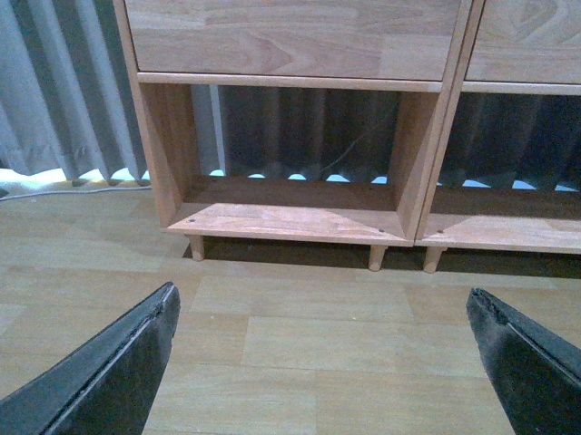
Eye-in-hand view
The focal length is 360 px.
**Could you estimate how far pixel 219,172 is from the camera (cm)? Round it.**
110cm

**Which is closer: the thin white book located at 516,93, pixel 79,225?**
Not in the image

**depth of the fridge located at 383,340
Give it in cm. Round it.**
No fridge visible

